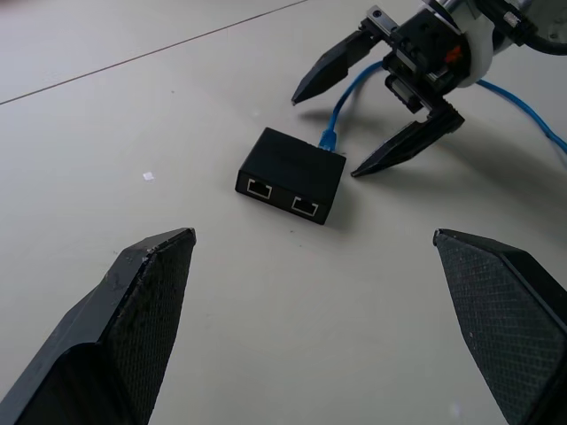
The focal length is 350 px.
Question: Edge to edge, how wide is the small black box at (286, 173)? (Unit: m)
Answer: Around 0.057 metres, I'd say.

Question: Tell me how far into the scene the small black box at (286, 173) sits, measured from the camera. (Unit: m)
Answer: Estimated at 0.212 metres.

